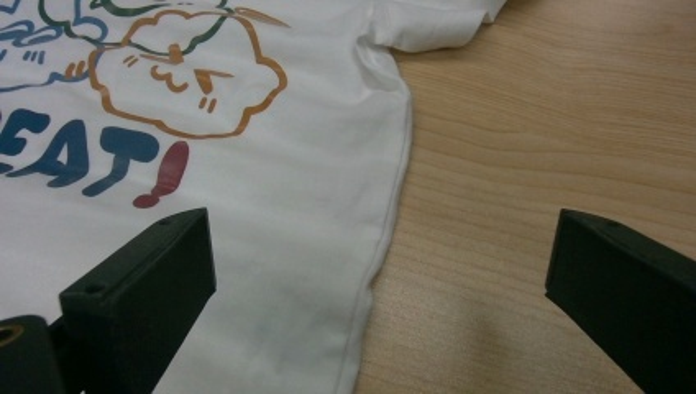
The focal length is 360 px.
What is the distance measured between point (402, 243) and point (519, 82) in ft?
0.34

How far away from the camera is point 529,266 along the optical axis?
12.8cm

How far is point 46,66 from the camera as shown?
19.0 cm

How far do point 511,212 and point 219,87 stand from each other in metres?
0.15

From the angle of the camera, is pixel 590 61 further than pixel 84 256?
Yes

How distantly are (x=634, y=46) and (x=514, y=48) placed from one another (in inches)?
2.34

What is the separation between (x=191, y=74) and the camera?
185 mm

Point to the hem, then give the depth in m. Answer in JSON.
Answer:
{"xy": [394, 197], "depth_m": 0.144}

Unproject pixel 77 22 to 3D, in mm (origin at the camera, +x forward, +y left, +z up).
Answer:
(206, 157, 102)

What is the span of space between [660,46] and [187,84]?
9.48 inches

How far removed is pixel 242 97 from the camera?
17.6cm

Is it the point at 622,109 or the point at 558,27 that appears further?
the point at 558,27

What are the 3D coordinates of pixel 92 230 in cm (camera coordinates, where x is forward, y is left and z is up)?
(14.3, 10.3, -1.4)

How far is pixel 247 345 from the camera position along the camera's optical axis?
0.395ft

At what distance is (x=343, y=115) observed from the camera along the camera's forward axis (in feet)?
0.55

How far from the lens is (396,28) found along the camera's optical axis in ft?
0.58

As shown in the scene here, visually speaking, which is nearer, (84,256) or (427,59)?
(84,256)

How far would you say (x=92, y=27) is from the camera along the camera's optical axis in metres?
0.20
